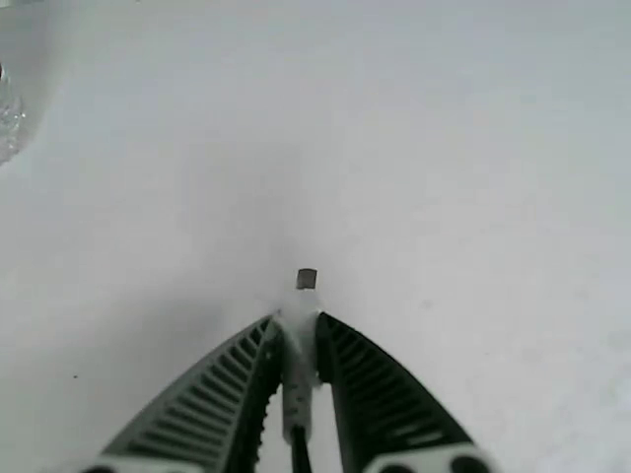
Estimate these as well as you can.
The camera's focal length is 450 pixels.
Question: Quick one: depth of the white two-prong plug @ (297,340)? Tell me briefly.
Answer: The white two-prong plug @ (297,340) has a depth from the camera of 4.9 inches.

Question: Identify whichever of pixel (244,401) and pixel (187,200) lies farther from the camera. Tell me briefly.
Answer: Of pixel (244,401) and pixel (187,200), the more distant from the viewpoint is pixel (187,200).

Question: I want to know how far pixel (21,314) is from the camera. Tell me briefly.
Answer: From where the picture was taken, pixel (21,314) is about 6.4 inches away.

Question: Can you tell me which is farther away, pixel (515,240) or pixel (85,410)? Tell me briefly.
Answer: Of pixel (515,240) and pixel (85,410), the one with the larger depth is pixel (515,240).

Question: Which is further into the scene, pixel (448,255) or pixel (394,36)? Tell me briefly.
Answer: From the camera's viewpoint, the farther of pixel (448,255) and pixel (394,36) is pixel (394,36).

